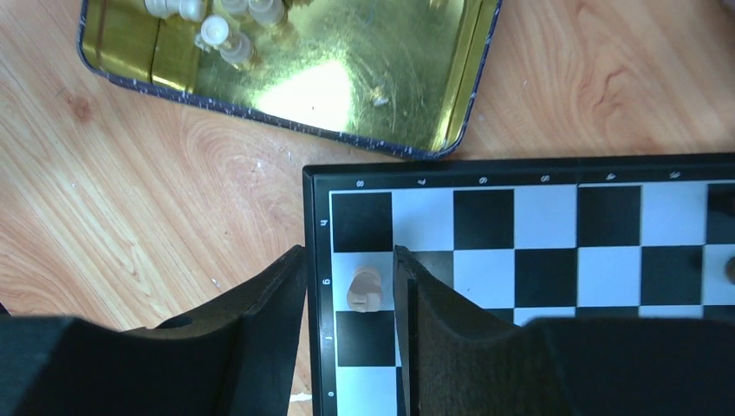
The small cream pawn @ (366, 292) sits 0.9 inches from the gripper's fingertips.
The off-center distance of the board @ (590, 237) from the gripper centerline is 4.9 inches right.
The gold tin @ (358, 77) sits 4.2 inches from the gripper's fingertips.
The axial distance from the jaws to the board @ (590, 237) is 1.2 inches.
